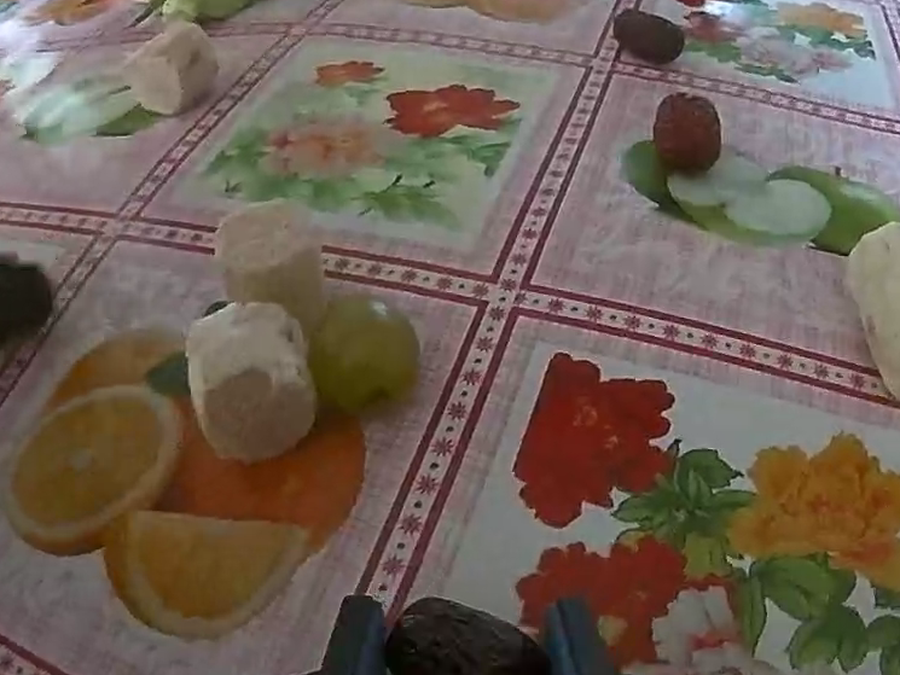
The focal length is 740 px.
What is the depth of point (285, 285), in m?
0.156
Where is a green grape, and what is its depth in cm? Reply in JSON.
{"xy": [364, 355], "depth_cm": 14.8}
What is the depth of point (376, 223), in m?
0.196
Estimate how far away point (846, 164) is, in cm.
20.2
